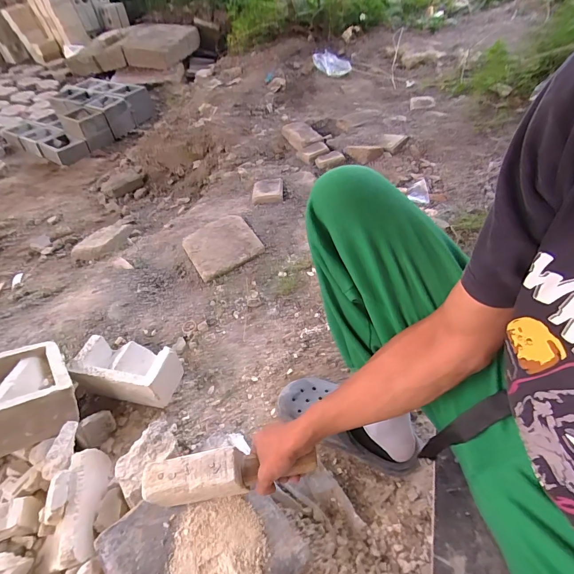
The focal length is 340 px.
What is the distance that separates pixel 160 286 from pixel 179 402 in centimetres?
38.0

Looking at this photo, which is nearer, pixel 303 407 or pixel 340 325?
pixel 340 325

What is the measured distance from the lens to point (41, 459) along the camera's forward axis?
0.621 m

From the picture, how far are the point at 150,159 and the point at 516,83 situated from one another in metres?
1.665

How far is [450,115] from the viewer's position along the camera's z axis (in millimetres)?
1359

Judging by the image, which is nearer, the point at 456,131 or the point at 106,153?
the point at 456,131

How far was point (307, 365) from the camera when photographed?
0.760 m

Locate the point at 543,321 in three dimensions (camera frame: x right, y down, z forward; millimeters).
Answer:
(206, 28, 272)

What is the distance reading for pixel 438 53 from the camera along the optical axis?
1827mm

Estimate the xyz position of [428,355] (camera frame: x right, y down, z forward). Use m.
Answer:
(0.159, 0.077, 0.381)

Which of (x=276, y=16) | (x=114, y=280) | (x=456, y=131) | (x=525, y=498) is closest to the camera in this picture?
(x=525, y=498)

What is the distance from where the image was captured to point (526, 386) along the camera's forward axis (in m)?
0.302

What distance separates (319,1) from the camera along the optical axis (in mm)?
2115

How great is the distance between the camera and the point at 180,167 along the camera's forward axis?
5.559 feet

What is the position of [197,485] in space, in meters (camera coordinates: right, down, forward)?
(-0.123, 0.274, 0.469)

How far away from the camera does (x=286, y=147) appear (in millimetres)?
1441

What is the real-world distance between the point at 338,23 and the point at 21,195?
206.5 cm

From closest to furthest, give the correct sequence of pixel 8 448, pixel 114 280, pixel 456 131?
pixel 8 448 < pixel 114 280 < pixel 456 131

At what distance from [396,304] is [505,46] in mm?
1555

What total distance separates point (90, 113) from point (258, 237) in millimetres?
1745

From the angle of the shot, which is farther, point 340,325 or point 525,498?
point 340,325

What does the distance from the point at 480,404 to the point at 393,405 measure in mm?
93

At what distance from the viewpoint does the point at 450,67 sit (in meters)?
1.732
